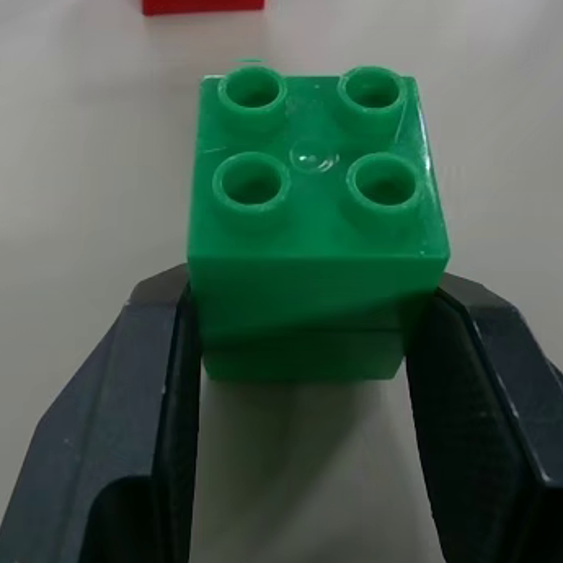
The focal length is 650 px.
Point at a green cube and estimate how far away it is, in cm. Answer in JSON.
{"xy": [317, 229], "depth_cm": 8.0}
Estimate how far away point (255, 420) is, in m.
0.10
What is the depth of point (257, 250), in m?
0.08
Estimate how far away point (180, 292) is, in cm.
8.4
